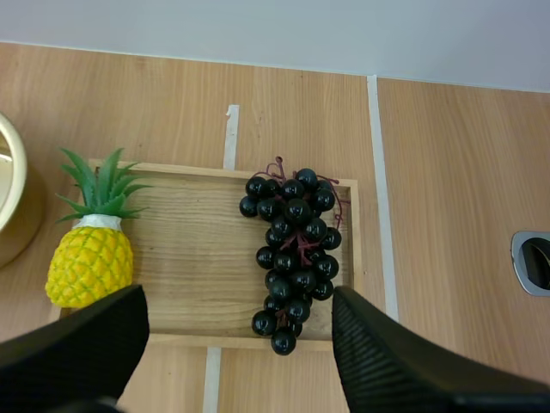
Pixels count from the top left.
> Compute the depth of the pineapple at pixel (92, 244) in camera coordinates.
25 cm
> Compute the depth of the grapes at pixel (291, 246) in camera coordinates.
29 cm
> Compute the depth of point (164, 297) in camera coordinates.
29 cm
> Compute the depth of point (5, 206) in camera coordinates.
24 cm
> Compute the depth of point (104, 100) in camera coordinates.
36 cm
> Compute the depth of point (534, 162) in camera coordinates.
39 cm
